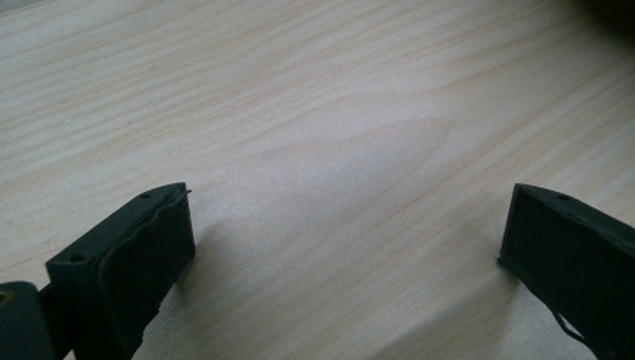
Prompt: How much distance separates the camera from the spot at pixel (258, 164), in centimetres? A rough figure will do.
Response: 11

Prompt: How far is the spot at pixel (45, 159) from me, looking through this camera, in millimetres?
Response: 113

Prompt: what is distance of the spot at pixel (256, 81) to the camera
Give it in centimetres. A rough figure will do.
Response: 13

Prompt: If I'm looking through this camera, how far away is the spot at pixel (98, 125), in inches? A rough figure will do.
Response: 5

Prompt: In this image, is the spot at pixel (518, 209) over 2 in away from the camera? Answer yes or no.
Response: Yes.

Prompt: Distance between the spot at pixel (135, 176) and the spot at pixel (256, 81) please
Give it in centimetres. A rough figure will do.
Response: 6

